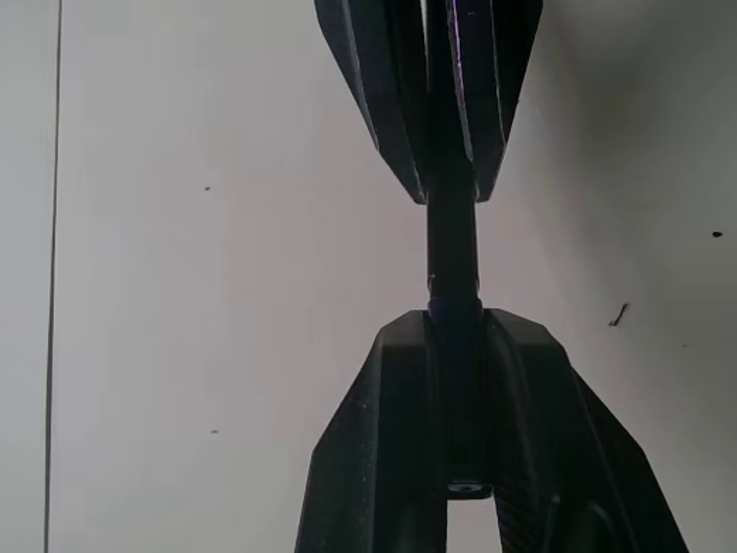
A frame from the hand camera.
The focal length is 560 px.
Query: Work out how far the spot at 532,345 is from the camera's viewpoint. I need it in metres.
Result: 0.074
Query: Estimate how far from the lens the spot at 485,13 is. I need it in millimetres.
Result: 79
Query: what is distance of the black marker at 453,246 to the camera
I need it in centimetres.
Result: 9.8
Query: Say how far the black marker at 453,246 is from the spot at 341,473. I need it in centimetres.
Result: 4.7
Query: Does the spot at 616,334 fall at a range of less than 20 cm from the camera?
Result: yes
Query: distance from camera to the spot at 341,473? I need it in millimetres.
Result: 64
